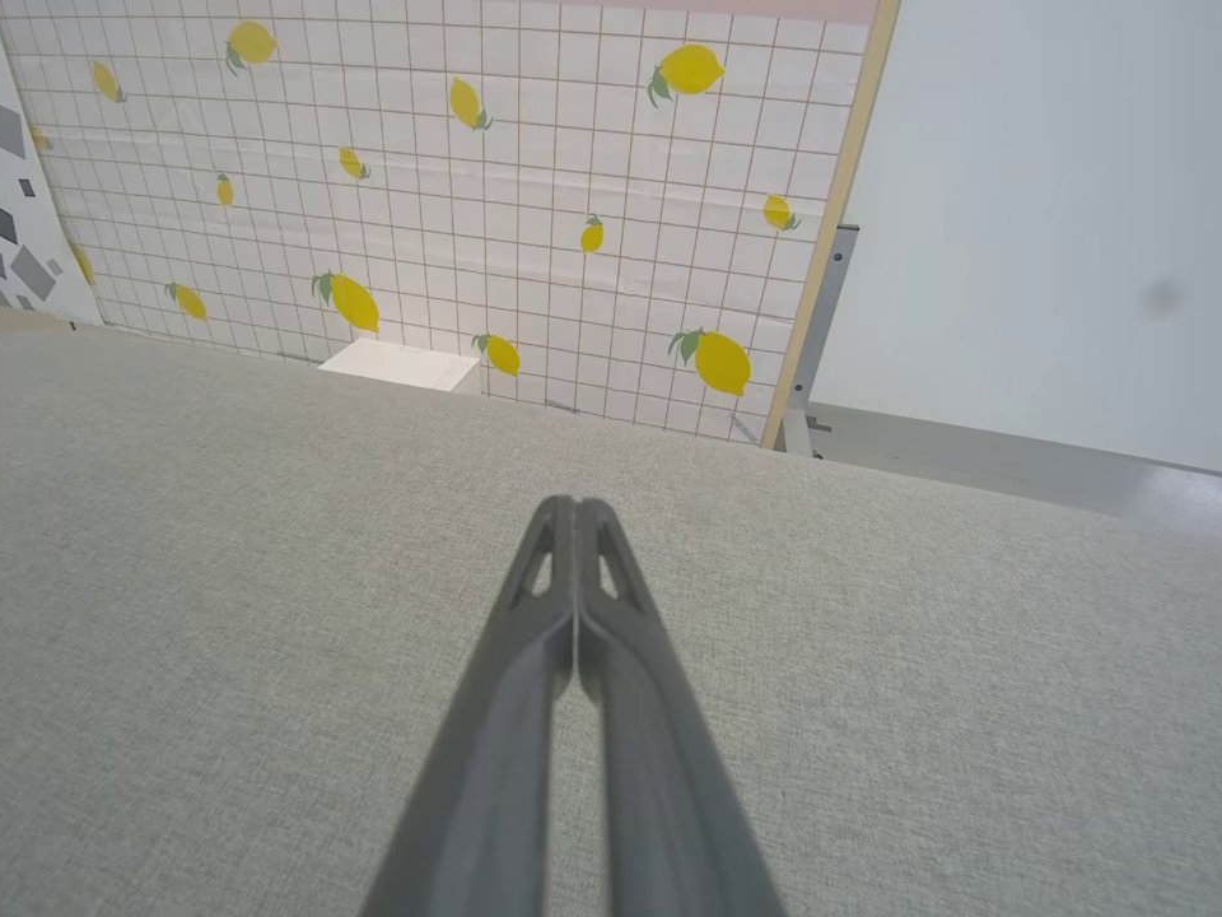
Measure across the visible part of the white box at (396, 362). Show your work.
Actual size ≈ 23.1 cm
Endpoints: (339, 352), (479, 377)
Apparent size = √((479 − 339)² + (377 − 352)²) = 142 px
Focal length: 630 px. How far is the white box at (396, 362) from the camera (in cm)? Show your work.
Depth = focal length × actual size ÷ apparent size = 630 × 23.1 ÷ 142 = 102.5 cm
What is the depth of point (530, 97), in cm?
78.3
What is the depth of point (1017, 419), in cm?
98.4
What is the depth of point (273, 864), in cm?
19.7
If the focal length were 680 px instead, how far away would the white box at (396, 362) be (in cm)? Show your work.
Depth = focal length × actual size ÷ apparent size = 680 × 23.1 ÷ 142 = 110.6 cm
